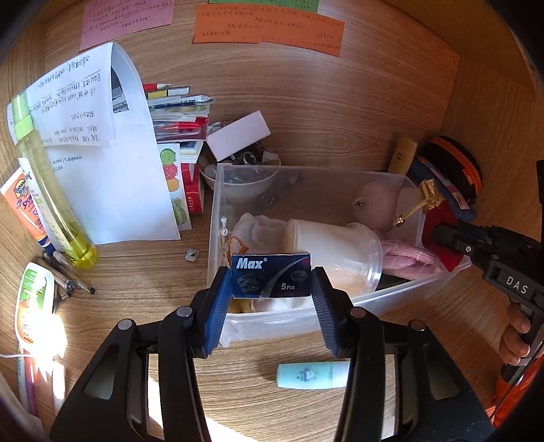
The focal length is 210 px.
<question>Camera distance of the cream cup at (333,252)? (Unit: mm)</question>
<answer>around 133 millimetres</answer>
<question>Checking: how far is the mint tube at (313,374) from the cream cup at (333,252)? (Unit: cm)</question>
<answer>around 10.1 centimetres</answer>
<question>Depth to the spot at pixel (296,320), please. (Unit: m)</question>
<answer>around 0.132 metres</answer>
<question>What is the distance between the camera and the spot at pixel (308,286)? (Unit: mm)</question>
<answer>around 117 millimetres</answer>
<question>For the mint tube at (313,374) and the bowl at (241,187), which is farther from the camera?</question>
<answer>the bowl</answer>
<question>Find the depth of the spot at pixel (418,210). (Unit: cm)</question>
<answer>around 16.3 centimetres</answer>
